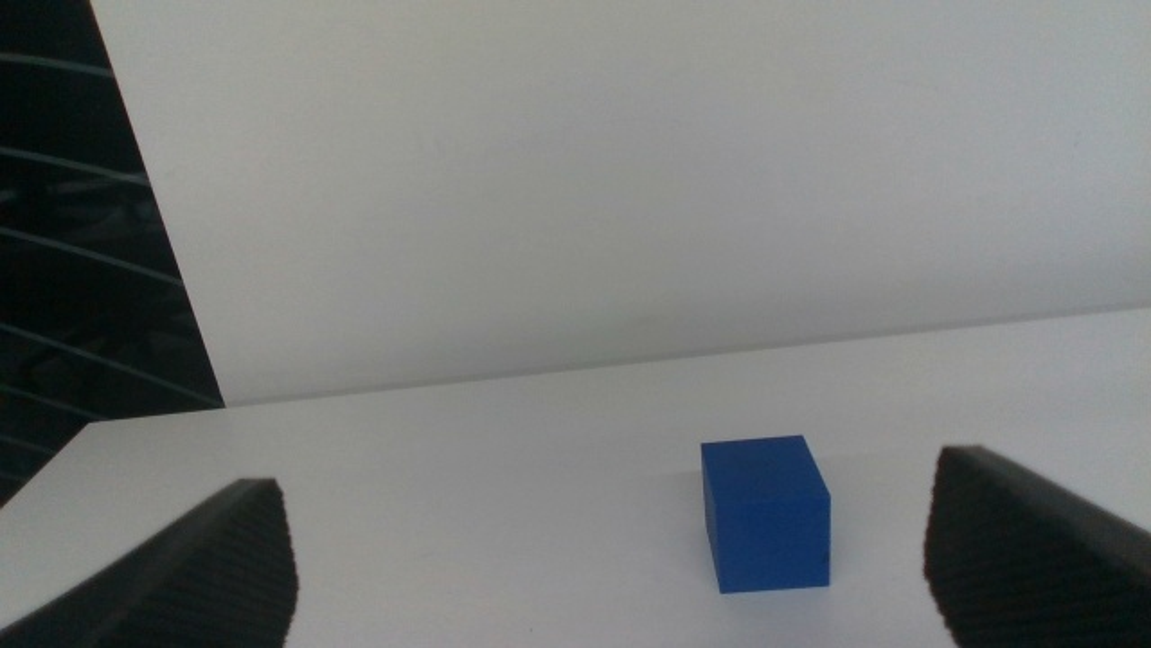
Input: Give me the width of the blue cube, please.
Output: 5.3 cm
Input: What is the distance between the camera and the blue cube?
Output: 35.3 cm
